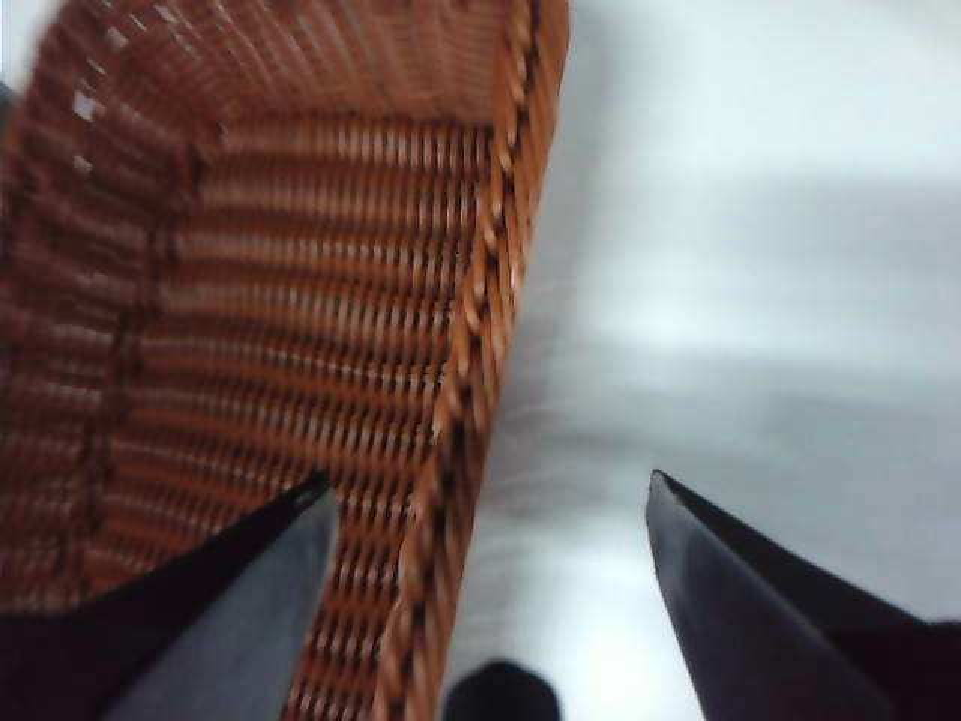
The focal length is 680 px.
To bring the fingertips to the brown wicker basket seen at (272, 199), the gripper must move 9 cm to the left, 3 cm up and 16 cm forward.
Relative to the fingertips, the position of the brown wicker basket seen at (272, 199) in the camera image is higher.
